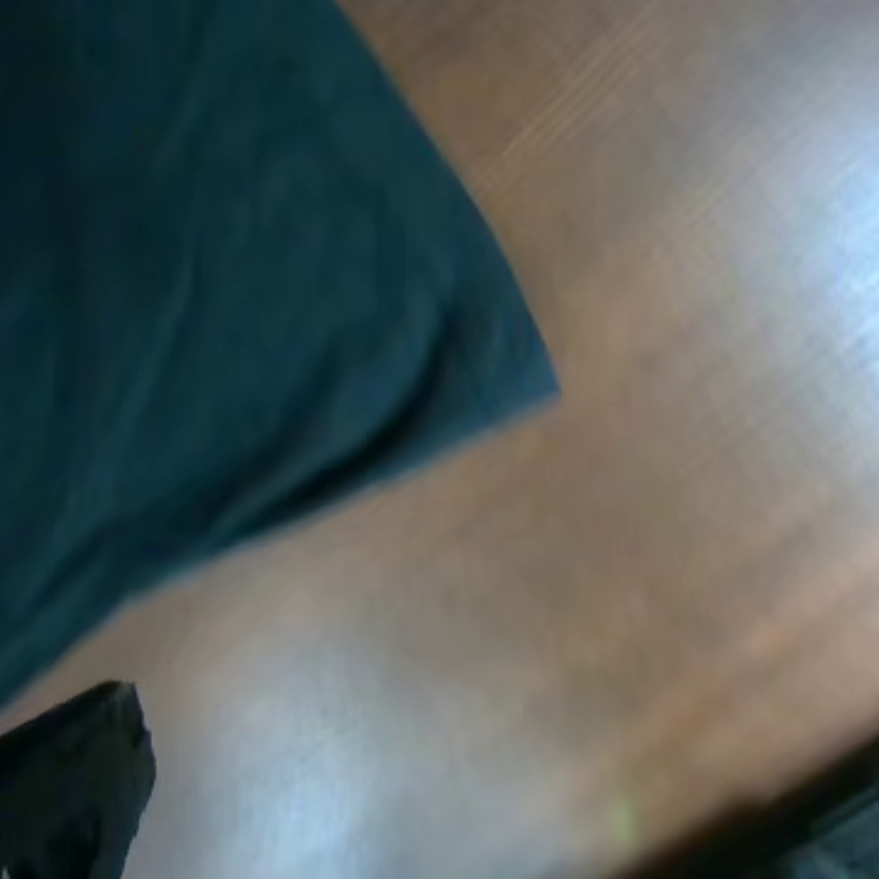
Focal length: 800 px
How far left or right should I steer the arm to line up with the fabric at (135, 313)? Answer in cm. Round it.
12 left
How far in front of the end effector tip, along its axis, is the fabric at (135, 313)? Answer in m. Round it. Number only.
0.17
